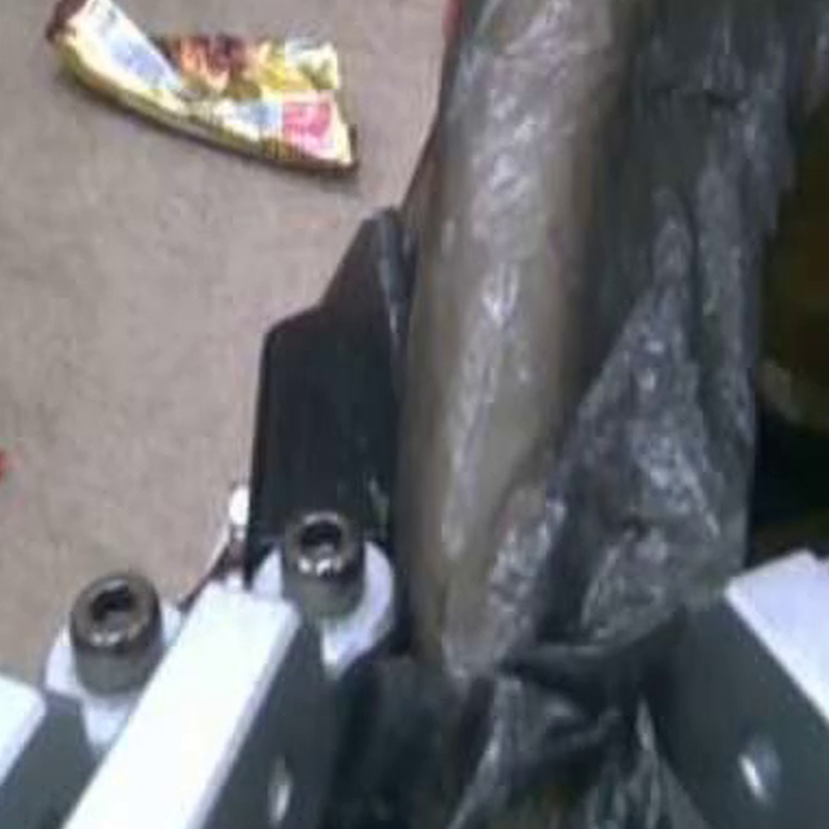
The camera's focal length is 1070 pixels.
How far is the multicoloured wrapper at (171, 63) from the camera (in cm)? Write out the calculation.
Physical size ≈ 19.0 cm
Edges: (48, 26), (344, 116)
Size in the image = sqrt((344 - 48)^2 + (116 - 26)^2) = 309 px
Distance from the camera = focal length * physical size / size in the image = 1070 * 19.0 / 309 = 65.8 cm
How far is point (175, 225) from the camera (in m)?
0.615
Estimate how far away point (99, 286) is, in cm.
57.9
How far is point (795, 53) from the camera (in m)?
0.128
